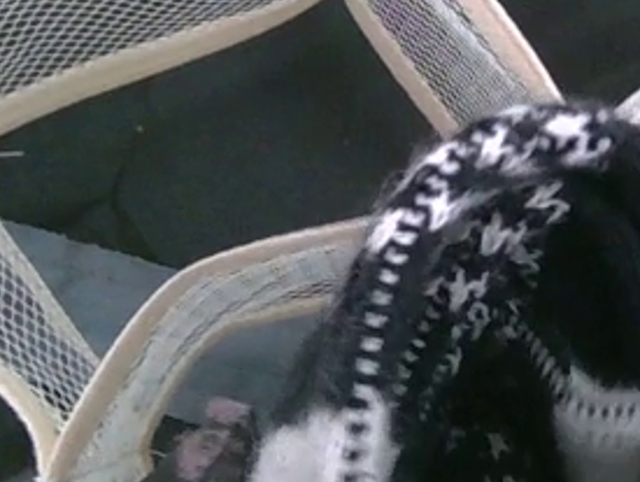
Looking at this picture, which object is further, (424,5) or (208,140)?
(208,140)

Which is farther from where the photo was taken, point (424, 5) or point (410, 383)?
point (424, 5)

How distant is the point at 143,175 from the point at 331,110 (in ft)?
0.133

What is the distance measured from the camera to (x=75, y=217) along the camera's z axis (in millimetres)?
188

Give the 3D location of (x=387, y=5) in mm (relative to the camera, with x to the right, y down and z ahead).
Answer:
(13, -45, 171)

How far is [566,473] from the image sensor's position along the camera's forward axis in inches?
3.75

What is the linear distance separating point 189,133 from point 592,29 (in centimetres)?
9.3

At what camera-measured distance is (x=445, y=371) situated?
0.088 meters

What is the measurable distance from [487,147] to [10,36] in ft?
0.348

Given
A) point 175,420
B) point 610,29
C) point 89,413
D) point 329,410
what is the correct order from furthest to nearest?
point 610,29, point 175,420, point 89,413, point 329,410

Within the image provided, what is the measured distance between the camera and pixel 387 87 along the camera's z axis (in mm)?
197

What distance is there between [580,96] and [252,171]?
0.074m

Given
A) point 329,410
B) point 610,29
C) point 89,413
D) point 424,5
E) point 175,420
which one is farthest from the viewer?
point 610,29

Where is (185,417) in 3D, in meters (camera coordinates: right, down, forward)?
(-0.024, 0.032, 0.177)

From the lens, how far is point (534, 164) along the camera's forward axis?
79mm

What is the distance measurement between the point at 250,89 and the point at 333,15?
0.025 metres

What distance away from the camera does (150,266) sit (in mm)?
188

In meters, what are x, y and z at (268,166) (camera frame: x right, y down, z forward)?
(-0.010, -0.016, 0.194)

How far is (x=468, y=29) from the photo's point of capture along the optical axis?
131mm

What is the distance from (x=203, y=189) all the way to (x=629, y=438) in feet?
0.397

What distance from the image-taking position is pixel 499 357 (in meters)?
0.095

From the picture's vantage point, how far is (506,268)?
90 mm
